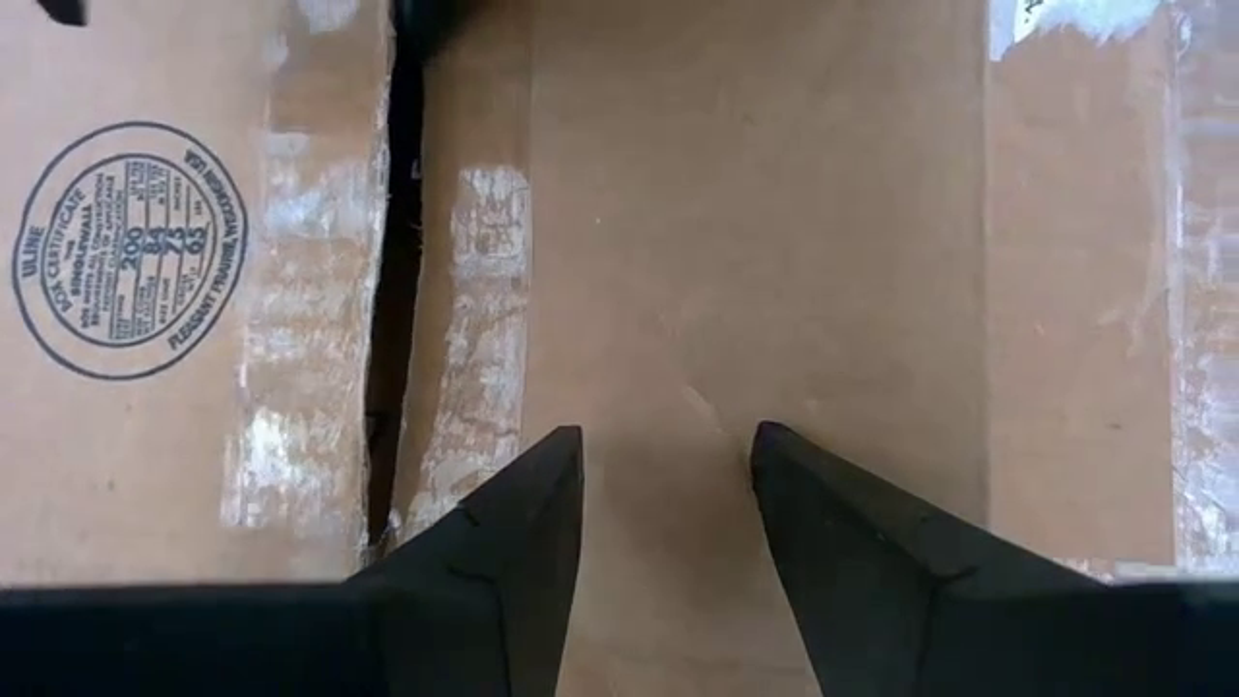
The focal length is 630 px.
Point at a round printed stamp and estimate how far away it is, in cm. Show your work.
Position in the image: (136, 223)
Endpoints: (69, 366), (185, 134)
Size in the image = sqrt((185 - 69)^2 + (366 - 134)^2) = 259 px
Actual size: about 5.6 cm
Depth = focal length * actual size / size in the image = 630 * 5.6 / 259 = 13.6 cm
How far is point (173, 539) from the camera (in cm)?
12.7
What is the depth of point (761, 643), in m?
0.112
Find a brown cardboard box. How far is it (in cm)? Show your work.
Position in the image: (802, 212)
Endpoints: (415, 347), (1191, 347)
Size in the image = 1191 - 415 = 776 px
Actual size: about 14.3 cm
Depth = focal length * actual size / size in the image = 630 * 14.3 / 776 = 11.6 cm
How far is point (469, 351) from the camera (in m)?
0.126
